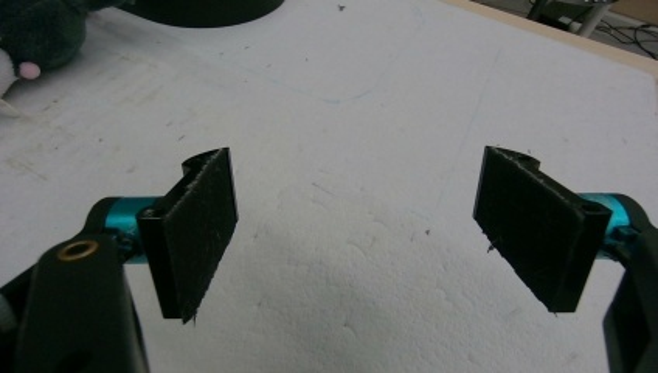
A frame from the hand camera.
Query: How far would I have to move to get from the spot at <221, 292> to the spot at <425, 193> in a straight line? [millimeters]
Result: 114 mm
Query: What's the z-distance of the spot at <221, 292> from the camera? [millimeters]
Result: 143 mm
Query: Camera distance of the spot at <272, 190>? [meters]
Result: 0.177 m
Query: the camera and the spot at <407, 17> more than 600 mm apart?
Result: No
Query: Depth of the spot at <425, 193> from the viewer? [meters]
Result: 0.183 m
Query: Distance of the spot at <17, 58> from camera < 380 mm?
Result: Yes
